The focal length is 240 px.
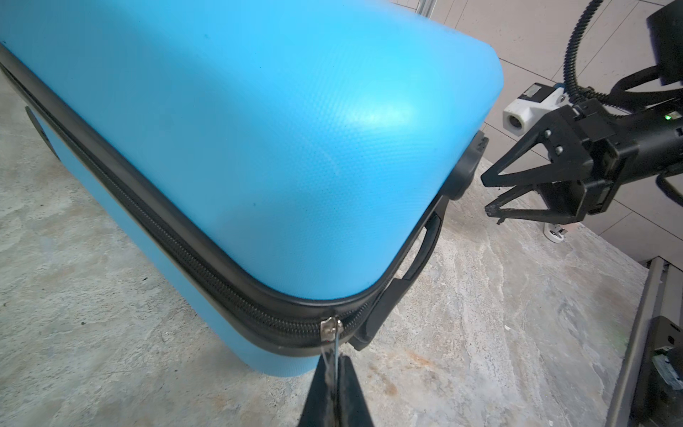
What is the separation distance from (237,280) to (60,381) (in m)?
0.18

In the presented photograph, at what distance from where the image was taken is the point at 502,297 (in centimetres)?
30.7

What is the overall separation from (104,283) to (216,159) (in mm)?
225

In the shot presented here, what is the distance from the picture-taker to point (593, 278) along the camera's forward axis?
376 millimetres

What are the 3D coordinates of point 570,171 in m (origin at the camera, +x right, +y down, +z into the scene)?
(0.233, -0.049, 0.231)

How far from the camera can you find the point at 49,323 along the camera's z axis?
0.603 feet

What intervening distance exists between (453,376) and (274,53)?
0.900ft

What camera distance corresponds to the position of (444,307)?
0.905 feet

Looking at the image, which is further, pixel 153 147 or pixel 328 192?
pixel 153 147

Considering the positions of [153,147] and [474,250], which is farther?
[474,250]

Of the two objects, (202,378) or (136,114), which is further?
(202,378)

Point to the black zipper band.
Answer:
[206,273]

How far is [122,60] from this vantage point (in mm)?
82

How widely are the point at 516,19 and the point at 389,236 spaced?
77.6cm

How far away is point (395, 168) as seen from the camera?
0.07 m

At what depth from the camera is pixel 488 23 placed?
60.2cm

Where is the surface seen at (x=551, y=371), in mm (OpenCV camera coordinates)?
(237, 144, 254)

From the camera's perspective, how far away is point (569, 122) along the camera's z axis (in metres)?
0.23
